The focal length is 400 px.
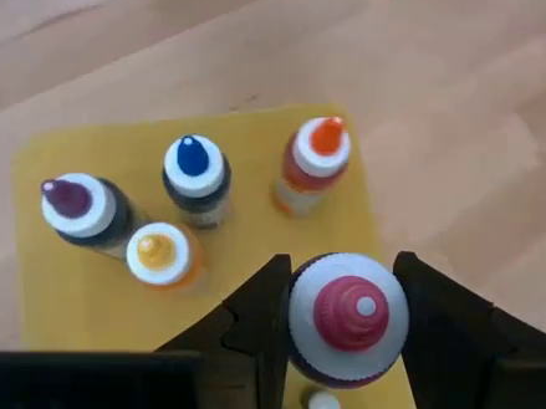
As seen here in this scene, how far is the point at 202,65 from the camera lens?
1.014 ft

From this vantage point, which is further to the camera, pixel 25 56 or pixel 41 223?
pixel 25 56

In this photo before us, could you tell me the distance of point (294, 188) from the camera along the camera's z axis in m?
0.234

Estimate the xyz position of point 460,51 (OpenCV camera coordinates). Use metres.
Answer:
(0.164, -0.134, 0.341)

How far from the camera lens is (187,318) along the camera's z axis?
0.267 metres

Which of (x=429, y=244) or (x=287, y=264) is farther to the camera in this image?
(x=429, y=244)

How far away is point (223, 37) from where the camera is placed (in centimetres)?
31.6

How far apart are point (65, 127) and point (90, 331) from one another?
0.458 ft

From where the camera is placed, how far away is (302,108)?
1.020 ft

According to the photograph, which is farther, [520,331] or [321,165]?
[321,165]

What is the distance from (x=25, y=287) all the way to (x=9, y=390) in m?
0.262

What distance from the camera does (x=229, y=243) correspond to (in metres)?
0.281

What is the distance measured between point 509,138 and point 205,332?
345mm

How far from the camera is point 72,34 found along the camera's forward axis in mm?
302

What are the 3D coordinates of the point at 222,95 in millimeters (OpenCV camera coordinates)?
(-38, -83, 305)

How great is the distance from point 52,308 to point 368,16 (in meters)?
0.325

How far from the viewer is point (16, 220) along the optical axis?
268mm

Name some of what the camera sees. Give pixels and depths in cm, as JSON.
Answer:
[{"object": "food coloring bottle", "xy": [345, 318], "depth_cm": 8.1}]
